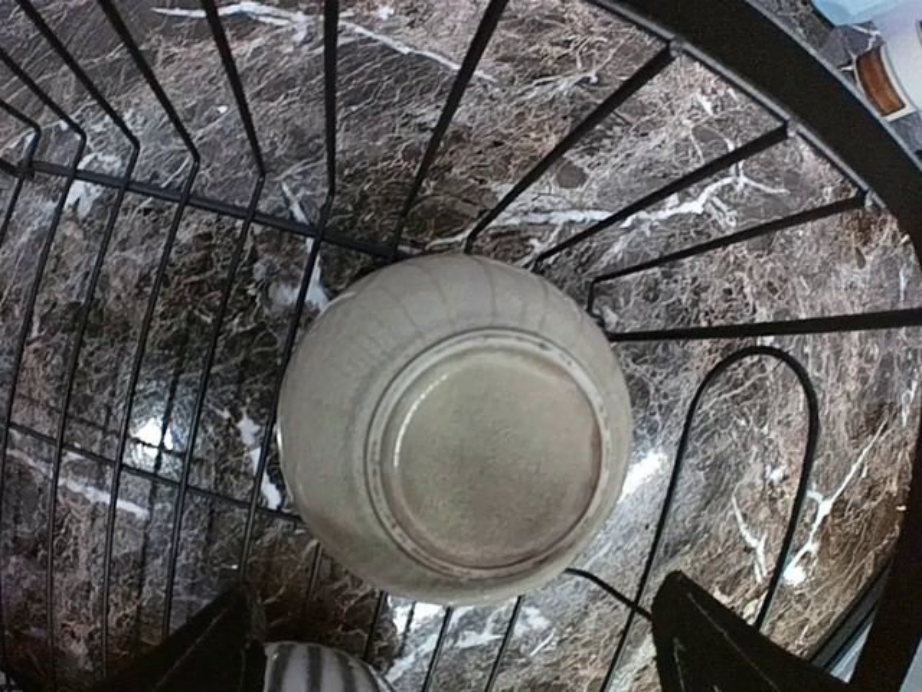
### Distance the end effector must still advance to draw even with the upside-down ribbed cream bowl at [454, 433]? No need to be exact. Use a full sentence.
Measured along the approach axis, the fingertips are short of the upside-down ribbed cream bowl at [454, 433] by 3 centimetres.

